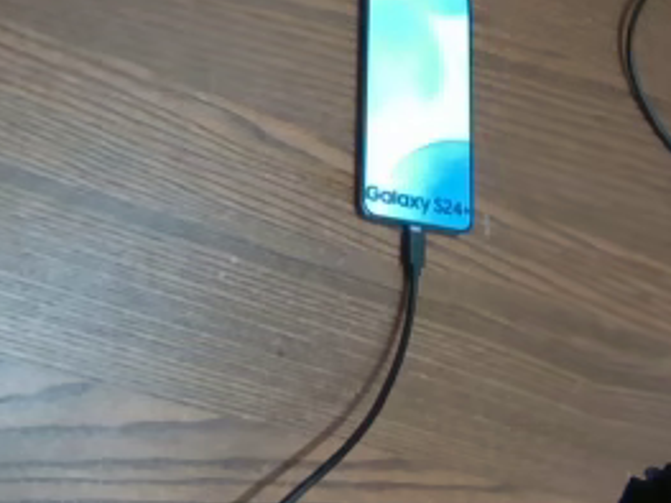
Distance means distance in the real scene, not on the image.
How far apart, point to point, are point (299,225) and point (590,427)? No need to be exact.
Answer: Just about 22 cm.
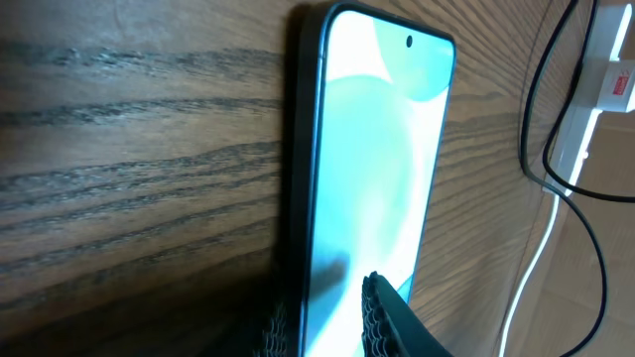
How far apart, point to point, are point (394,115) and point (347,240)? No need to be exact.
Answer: Just about 4 cm.
